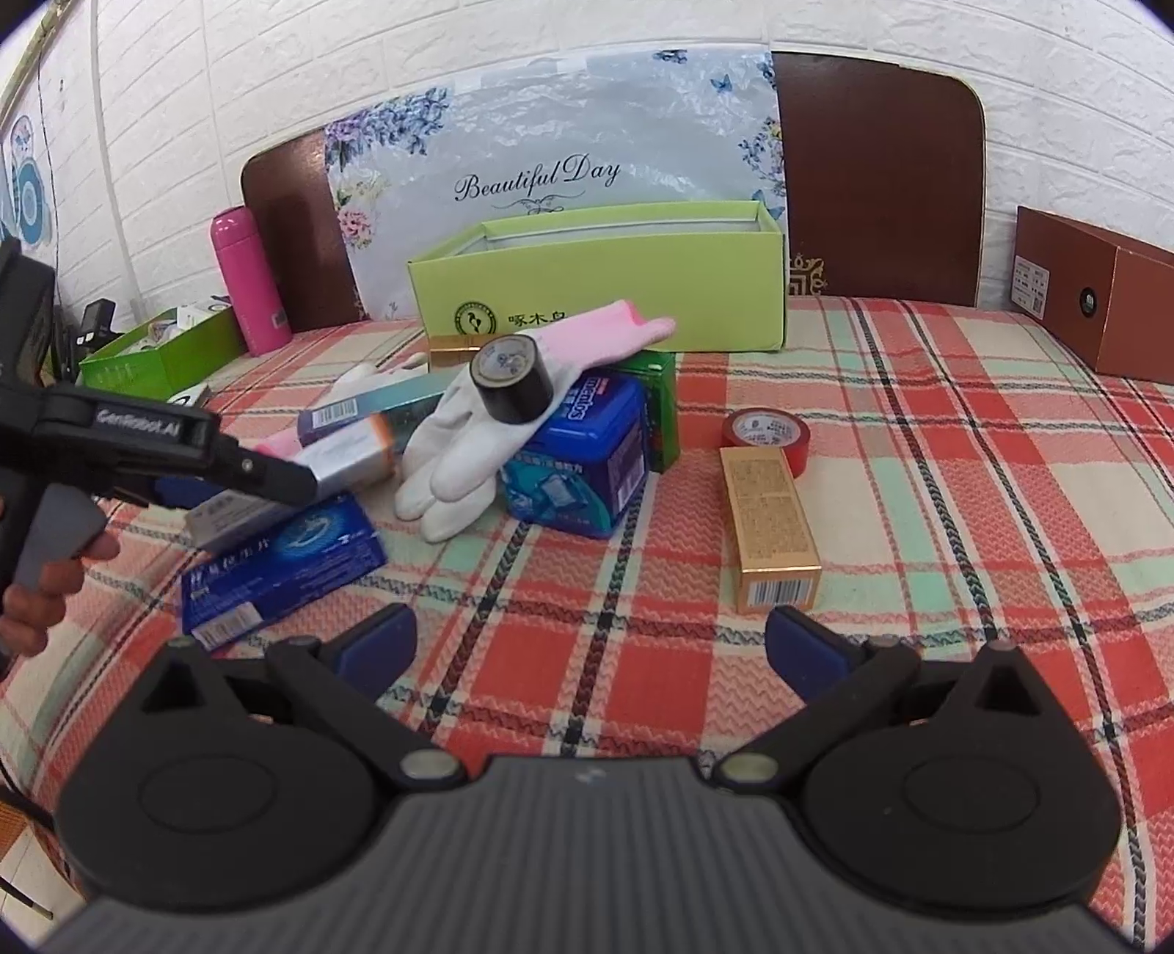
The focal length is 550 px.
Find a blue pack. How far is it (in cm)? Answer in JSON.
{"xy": [580, 472], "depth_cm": 22.3}
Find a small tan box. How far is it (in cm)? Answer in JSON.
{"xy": [776, 571], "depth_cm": 18.6}
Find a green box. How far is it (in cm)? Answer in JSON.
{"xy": [698, 263], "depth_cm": 34.4}
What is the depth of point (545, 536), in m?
0.249
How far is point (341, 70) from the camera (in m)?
0.451
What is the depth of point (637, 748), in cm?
15.8
